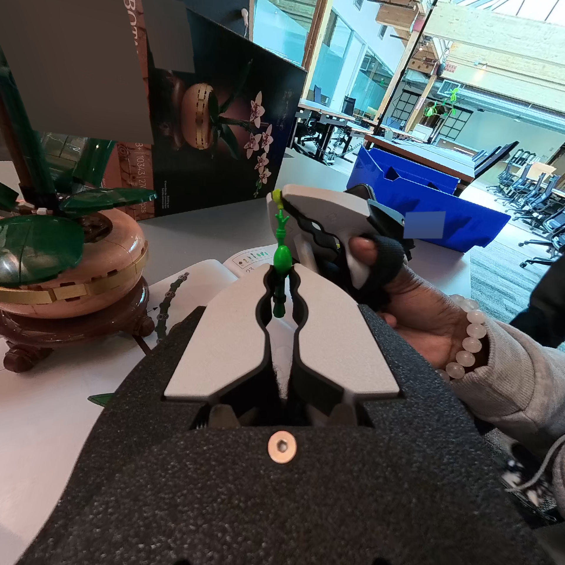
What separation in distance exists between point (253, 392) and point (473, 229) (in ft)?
1.922

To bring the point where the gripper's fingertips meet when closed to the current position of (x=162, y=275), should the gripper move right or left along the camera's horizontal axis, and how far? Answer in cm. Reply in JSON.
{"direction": "left", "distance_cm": 11.3}

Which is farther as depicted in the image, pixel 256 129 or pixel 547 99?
pixel 547 99

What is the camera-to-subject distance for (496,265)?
271.9 centimetres

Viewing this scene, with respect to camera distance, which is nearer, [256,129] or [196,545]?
[196,545]

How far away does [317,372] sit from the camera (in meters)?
0.069

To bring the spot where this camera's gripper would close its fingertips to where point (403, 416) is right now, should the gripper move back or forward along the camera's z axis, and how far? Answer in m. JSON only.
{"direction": "back", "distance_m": 0.086}

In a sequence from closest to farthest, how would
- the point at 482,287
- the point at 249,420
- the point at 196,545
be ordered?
1. the point at 196,545
2. the point at 249,420
3. the point at 482,287

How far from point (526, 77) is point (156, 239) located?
721.4 cm

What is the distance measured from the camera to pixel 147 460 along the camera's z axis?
0.048 meters

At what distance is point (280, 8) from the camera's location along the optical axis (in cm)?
400.7

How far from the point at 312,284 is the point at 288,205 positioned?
1.80 inches

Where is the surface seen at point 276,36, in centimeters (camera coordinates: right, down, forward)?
(-10.5, -429.1, 413.7)

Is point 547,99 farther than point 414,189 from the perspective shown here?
Yes

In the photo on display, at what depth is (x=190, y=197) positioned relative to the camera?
31.4 cm

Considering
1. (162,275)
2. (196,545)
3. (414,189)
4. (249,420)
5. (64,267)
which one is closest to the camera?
(196,545)

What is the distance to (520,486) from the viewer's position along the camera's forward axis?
564 mm

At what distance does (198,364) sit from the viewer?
7.2 centimetres

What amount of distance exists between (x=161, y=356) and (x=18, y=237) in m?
0.078

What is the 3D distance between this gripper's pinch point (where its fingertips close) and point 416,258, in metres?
0.377

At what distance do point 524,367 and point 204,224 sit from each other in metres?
0.337

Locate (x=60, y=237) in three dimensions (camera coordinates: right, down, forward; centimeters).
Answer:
(-9.3, -1.9, 9.9)

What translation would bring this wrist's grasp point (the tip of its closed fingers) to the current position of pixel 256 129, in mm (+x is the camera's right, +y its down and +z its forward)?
(-37, -204, 185)

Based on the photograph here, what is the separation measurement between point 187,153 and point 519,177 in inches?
284.83

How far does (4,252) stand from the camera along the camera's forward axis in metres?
0.086

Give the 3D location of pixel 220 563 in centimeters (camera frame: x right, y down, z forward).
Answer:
(-1.0, 4.3, 3.7)

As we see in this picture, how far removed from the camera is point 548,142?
475.3 cm
